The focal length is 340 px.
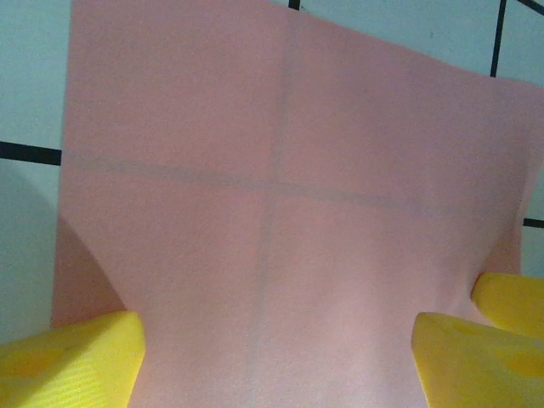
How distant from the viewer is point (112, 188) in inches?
3.52

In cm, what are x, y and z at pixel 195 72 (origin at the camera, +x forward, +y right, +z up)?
(9.6, -2.2, 3.8)

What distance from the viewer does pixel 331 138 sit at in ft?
0.380

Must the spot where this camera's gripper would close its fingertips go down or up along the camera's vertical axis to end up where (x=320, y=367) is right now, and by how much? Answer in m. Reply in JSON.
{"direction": "down", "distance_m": 0.024}

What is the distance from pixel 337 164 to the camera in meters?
0.117

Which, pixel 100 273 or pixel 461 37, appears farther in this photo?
pixel 461 37

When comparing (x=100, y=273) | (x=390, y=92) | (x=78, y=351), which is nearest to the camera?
(x=78, y=351)

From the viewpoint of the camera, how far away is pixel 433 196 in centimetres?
13.8

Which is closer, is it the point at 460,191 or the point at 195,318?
the point at 195,318

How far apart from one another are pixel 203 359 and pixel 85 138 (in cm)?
7.2

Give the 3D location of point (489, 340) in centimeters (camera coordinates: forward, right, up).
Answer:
(7.3, 4.8, -2.9)

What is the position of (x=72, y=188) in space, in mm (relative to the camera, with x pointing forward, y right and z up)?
(86, -51, 5)

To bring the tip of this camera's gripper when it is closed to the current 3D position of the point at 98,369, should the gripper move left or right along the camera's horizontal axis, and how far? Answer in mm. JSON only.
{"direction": "left", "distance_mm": 39}

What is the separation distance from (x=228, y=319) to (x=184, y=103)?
0.218 ft

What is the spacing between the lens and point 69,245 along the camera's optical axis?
0.086 meters

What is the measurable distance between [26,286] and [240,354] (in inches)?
2.51

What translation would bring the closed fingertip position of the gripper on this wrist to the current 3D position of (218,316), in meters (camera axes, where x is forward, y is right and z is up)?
(0.011, -0.017, 0.000)

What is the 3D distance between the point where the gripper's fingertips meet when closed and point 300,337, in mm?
28

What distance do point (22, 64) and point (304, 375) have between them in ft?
0.408

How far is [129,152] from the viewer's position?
0.296ft

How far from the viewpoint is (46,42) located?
0.081 metres

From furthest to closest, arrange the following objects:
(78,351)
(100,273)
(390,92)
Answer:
(390,92), (100,273), (78,351)

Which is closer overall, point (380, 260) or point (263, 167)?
point (263, 167)

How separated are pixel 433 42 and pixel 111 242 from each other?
0.137 metres

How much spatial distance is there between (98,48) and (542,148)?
19.8 centimetres

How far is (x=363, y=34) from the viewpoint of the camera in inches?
4.63

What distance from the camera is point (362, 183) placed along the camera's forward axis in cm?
12.3
